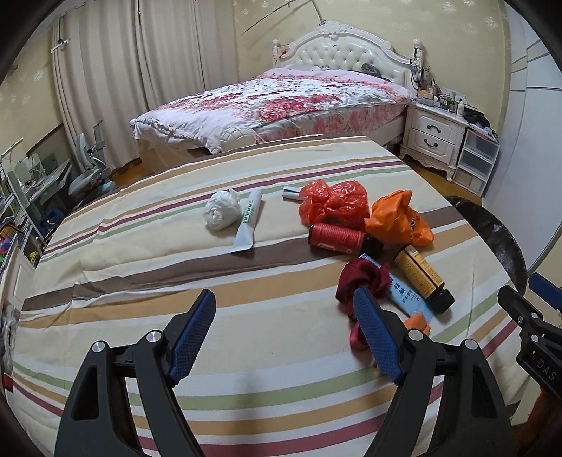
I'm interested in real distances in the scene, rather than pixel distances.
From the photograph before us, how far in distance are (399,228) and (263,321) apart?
0.136m

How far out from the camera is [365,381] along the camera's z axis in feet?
0.398

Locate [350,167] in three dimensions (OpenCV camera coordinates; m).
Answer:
(0.103, -0.106, 0.314)

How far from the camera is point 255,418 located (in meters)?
0.109

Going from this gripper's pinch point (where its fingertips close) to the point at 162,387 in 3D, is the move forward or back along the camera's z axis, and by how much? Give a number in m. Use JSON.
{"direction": "back", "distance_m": 0.084}

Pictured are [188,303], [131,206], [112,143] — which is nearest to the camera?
[188,303]

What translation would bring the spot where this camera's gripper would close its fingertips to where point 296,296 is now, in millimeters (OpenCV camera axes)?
(11, 16, 47)

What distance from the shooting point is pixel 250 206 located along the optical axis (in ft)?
0.797

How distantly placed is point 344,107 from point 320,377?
3.181ft

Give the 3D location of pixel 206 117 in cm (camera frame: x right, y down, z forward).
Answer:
(-25.1, -38.2, 58.8)

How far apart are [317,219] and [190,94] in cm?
297.0

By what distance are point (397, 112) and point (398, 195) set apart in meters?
1.550

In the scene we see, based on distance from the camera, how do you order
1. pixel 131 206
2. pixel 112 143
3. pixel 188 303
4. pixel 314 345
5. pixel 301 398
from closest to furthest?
pixel 301 398 → pixel 314 345 → pixel 188 303 → pixel 131 206 → pixel 112 143

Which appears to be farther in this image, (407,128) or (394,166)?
(407,128)

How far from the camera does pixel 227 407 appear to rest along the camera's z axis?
0.115 m

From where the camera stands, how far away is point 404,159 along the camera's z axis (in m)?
1.642

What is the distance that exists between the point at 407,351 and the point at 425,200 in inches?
10.06

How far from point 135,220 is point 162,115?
3.225 feet

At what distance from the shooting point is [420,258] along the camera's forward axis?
0.164 metres

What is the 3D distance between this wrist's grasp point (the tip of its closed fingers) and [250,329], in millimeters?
56

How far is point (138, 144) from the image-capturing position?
154.3 centimetres

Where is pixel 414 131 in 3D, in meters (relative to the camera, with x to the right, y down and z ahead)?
(1.086, -0.870, 1.397)

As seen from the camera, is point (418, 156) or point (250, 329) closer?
point (250, 329)

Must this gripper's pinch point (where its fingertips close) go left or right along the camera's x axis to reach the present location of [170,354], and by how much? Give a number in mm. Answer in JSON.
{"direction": "left", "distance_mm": 43}

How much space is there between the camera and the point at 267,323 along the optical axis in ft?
0.532

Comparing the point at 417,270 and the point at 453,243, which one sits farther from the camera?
the point at 453,243

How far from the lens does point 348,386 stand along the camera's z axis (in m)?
0.121
